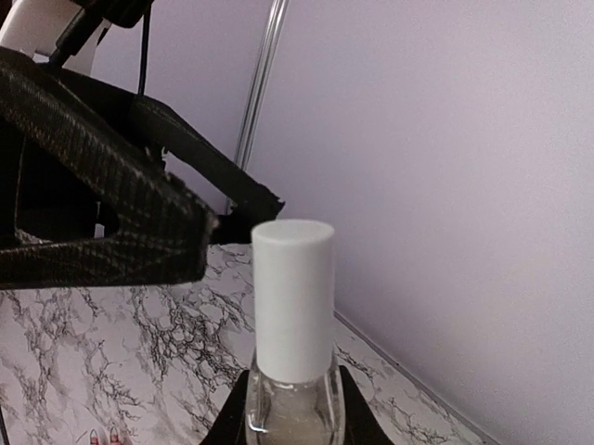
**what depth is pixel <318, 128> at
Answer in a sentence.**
It's roughly 72 centimeters from the lens.

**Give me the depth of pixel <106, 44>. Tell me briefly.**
About 51 centimeters.

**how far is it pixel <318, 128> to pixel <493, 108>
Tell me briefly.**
About 39 centimeters apart.

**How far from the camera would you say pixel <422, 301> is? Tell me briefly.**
Looks like 59 centimeters.

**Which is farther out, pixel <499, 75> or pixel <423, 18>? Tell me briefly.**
Probably pixel <423, 18>.

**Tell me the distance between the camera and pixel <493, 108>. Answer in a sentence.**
Pixel <493, 108> sits about 44 centimeters away.

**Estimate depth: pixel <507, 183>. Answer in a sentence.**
That's 45 centimeters.

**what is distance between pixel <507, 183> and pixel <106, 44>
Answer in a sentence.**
It comes to 80 centimeters.

